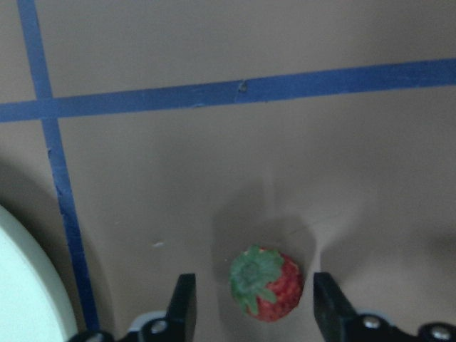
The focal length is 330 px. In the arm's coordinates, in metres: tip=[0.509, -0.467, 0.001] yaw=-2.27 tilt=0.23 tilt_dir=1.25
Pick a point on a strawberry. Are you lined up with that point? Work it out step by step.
Strawberry: at (266, 281)
Going straight down, the gripper lands at: (254, 291)
Gap right in the image ≈ 0.009 m
Gap up in the image ≈ 0.019 m
Image right, in the arm's axes = (cos(yaw), sin(yaw)) = (cos(-2.27), sin(-2.27)) = (-0.644, -0.765)
Image up, in the arm's axes = (-sin(yaw), cos(yaw)) = (0.765, -0.644)
Move = gap right × image right + gap up × image up = 0.009 × (-0.644, -0.765) + 0.019 × (0.765, -0.644) = (0.009, -0.019) m
New position = tip + move = (0.509, -0.467) + (0.009, -0.019) = (0.518, -0.486) m
Length of the move = √(0.009² + (-0.019)²) = 0.021 m
Lined up (within 0.02 m)? 0.021 ≥ 0.02, so no
